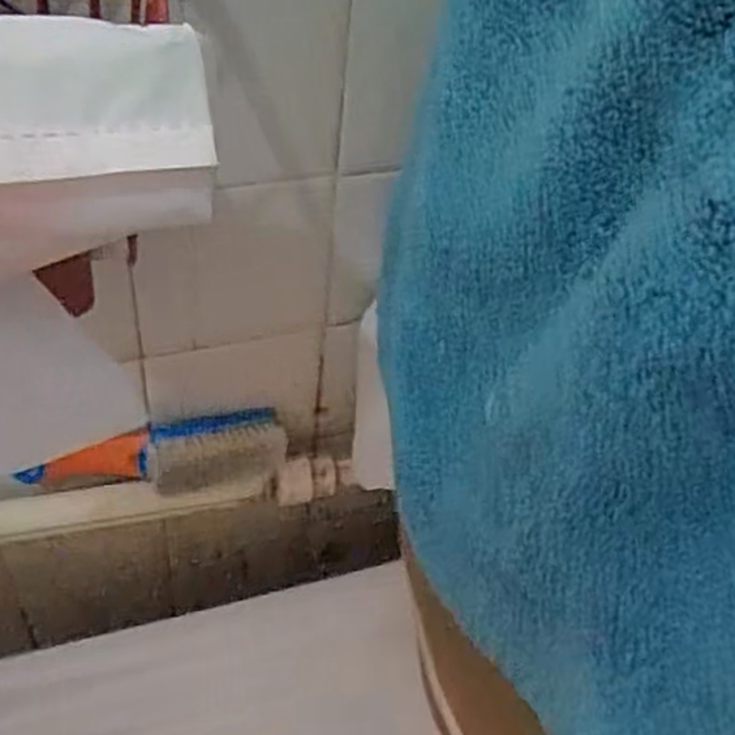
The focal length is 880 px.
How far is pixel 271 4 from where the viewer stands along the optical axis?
366mm

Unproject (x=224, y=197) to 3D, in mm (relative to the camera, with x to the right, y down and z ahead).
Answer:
(-71, -85, 432)

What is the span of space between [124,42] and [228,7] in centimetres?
19.6

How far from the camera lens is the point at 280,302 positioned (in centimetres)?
49.7

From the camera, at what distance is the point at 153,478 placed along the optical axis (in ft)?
1.720

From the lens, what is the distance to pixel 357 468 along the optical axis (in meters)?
0.574

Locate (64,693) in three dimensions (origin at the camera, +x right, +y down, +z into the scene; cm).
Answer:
(-19.0, 20.4, 54.7)

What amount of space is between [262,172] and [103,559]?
329 mm

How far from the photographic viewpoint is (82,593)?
63.2 centimetres

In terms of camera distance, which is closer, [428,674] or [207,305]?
[428,674]

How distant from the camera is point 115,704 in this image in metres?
0.550

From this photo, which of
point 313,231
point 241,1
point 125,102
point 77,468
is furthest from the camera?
point 77,468

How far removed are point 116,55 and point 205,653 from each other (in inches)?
18.13

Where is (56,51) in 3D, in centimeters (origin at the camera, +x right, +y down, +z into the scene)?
(-6.5, -6.6, 17.7)

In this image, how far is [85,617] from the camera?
64.4cm

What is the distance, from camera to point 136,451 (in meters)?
0.522

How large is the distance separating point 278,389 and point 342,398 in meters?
0.047

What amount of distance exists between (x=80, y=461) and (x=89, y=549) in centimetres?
11.7

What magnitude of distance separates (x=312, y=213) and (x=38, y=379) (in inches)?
9.31

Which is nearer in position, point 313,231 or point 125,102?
point 125,102

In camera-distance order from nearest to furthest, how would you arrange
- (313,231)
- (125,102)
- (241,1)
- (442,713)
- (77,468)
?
1. (125,102)
2. (442,713)
3. (241,1)
4. (313,231)
5. (77,468)

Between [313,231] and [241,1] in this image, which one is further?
[313,231]

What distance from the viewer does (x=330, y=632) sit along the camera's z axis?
574 millimetres
